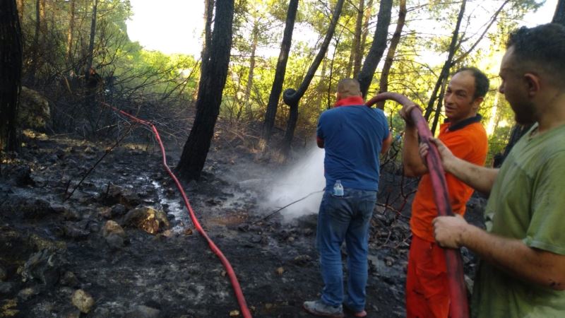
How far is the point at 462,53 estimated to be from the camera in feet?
38.4

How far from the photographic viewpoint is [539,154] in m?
1.17

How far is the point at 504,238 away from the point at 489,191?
1.81 feet

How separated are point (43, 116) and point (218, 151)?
14.5 ft

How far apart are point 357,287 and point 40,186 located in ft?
15.5

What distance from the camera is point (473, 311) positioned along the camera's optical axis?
1.45 m

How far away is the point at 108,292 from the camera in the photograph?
3.00 meters

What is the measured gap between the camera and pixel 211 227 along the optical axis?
4.90 m

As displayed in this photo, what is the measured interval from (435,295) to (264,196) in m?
4.41

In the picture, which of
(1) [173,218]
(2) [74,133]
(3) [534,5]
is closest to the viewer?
(1) [173,218]

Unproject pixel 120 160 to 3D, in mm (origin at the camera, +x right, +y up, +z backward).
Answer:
(-3537, -39, -7348)

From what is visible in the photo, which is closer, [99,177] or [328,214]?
[328,214]

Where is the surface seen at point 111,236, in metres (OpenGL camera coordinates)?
(-1.94, -0.88, -3.83)

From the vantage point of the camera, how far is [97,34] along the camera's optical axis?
557 inches

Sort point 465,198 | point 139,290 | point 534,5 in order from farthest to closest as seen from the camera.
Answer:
point 534,5 > point 139,290 > point 465,198

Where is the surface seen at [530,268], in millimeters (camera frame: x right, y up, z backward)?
(814, -360, -1104)

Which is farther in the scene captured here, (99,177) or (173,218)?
(99,177)

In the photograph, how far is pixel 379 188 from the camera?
29.2 feet

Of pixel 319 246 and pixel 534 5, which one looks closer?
pixel 319 246

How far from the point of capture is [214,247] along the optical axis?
404 centimetres

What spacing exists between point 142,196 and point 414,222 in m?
4.44

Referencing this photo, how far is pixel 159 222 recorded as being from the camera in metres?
4.45

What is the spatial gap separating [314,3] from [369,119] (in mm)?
11445
